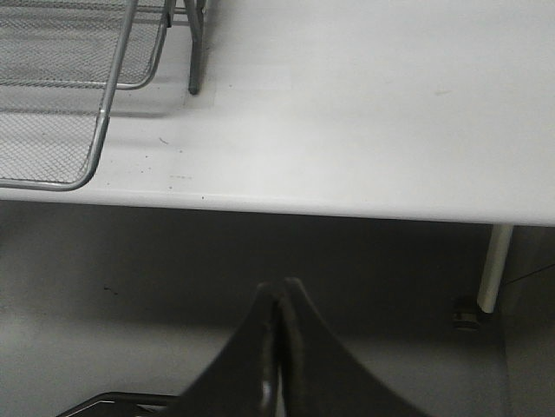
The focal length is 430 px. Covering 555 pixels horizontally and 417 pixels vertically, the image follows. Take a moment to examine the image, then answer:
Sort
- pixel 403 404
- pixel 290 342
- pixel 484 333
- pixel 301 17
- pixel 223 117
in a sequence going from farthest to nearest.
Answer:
pixel 484 333
pixel 301 17
pixel 223 117
pixel 290 342
pixel 403 404

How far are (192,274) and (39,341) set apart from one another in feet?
1.317

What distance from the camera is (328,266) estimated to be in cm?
107.6

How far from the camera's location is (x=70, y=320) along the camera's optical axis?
106.9 centimetres

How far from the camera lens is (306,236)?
1106 millimetres

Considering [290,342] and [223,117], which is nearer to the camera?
[290,342]

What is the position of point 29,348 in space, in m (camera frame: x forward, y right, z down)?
(1.050, -0.599, 0.366)

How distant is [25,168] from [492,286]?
0.867 metres

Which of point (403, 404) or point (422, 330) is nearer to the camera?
point (403, 404)

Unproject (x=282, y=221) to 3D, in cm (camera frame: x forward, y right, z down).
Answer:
(113.1, 2.0, 6.2)

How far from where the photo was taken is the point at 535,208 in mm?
367

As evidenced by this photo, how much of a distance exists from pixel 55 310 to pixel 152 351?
273mm

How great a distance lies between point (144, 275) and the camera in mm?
1095

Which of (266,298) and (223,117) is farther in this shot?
(223,117)

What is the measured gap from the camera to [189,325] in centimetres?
104.6

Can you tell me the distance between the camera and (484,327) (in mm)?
1002

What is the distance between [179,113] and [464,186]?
0.273 metres

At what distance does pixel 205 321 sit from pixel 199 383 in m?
1.028

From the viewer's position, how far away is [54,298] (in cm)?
109.1

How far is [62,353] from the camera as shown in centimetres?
104.1

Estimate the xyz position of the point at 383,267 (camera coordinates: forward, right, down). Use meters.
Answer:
(1.067, 0.272, 0.171)

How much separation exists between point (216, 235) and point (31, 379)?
0.547 meters

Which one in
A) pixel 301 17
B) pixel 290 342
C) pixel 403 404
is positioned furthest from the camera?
pixel 301 17
